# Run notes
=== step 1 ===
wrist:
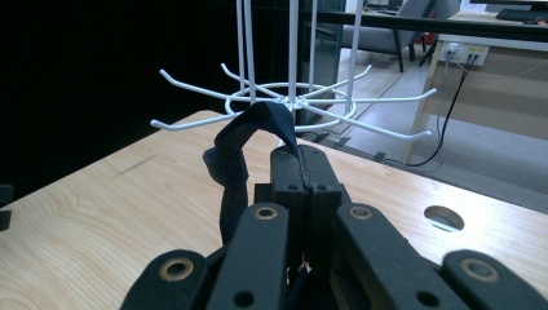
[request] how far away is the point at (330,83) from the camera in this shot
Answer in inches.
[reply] 76.4 inches
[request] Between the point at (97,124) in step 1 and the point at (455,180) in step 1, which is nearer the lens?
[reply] the point at (97,124) in step 1
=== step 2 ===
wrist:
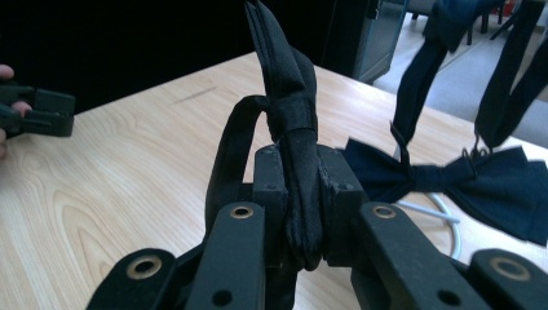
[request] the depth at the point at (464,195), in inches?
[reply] 5.9 inches
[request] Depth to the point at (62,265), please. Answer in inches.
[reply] 9.2 inches
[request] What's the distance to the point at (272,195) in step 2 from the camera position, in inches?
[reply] 3.0 inches
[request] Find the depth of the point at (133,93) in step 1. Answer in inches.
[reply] 44.4 inches
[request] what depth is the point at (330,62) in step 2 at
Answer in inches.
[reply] 56.6 inches
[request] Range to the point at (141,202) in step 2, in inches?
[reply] 11.2 inches
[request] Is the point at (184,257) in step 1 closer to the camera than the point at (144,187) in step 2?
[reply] yes
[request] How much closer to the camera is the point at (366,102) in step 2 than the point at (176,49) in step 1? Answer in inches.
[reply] 31.3 inches
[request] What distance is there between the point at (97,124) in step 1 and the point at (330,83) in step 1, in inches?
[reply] 56.5 inches
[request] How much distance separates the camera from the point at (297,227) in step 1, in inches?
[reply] 3.2 inches
